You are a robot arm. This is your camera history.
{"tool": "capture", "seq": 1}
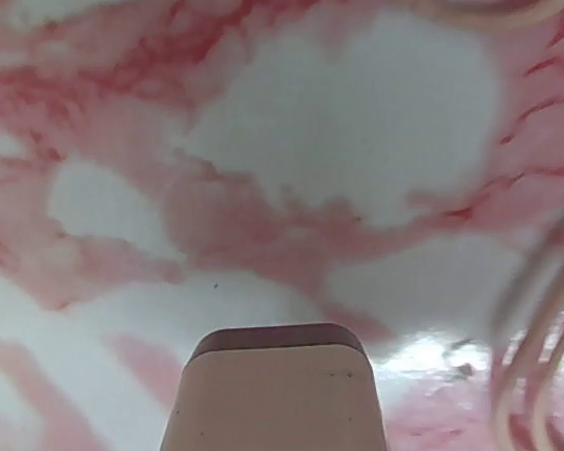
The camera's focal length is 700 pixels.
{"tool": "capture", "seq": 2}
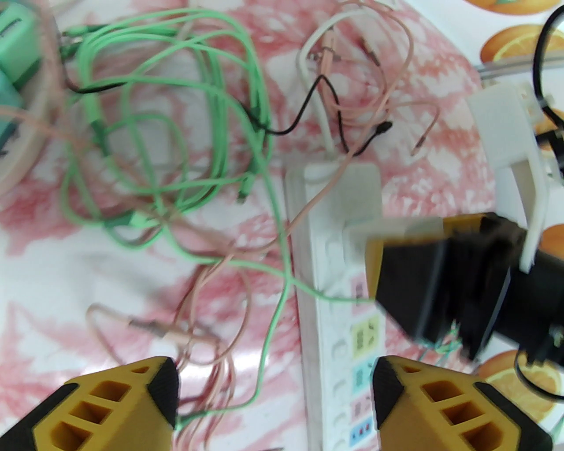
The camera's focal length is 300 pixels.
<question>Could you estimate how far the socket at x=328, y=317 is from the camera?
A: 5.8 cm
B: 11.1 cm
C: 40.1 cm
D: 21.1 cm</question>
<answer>D: 21.1 cm</answer>
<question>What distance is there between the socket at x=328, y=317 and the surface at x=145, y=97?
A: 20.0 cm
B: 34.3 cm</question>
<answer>A: 20.0 cm</answer>
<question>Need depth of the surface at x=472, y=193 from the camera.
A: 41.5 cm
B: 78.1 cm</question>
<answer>A: 41.5 cm</answer>
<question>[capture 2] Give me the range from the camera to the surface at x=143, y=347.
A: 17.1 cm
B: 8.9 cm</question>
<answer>A: 17.1 cm</answer>
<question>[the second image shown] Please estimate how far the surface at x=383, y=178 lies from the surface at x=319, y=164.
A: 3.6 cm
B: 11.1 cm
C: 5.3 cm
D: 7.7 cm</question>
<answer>B: 11.1 cm</answer>
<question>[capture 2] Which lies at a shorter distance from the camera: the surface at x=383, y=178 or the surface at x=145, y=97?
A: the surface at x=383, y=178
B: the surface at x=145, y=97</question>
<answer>B: the surface at x=145, y=97</answer>
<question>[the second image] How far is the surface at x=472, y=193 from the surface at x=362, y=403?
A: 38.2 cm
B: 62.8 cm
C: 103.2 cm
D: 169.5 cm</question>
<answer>A: 38.2 cm</answer>
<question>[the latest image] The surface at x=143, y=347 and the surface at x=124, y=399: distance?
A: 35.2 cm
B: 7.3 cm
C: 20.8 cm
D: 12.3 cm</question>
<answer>D: 12.3 cm</answer>
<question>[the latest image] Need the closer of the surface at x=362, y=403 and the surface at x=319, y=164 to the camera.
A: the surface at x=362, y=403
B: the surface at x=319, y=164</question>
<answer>B: the surface at x=319, y=164</answer>
